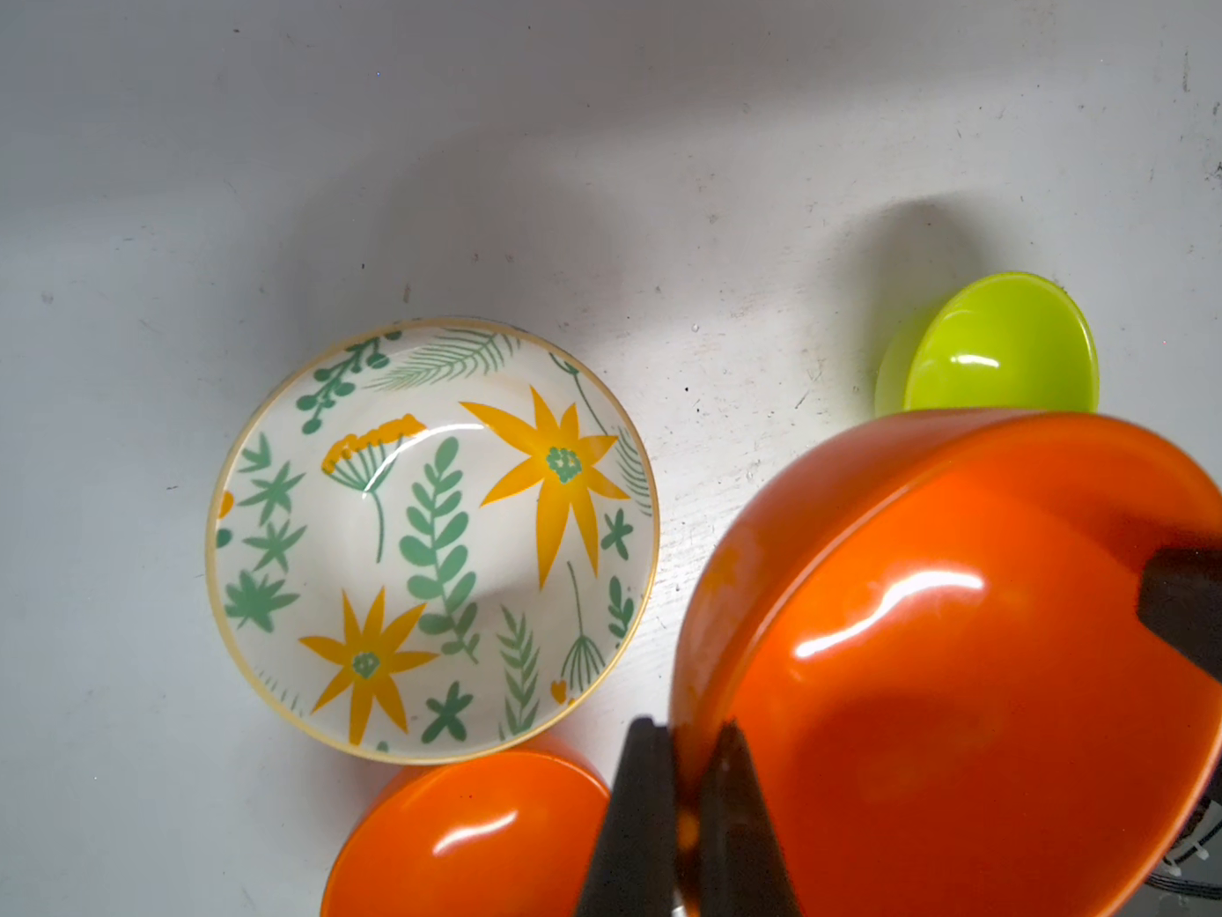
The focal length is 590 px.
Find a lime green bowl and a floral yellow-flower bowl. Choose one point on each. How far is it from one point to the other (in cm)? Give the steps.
Lime green bowl: pixel (997, 350), depth ≈ 30.4 cm
Floral yellow-flower bowl: pixel (434, 515), depth ≈ 21.1 cm
Offset across the image ≈ 25.7 cm
Depth offset = 30.4 - 21.1 = 9.3 cm
Total distance = sqrt(offset across the image^2 + depth offset^2) = sqrt(25.7^2 + 9.3^2) = 27.3 cm
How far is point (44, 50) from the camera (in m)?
0.201
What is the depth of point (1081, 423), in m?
0.084
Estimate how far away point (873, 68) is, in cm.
29.4
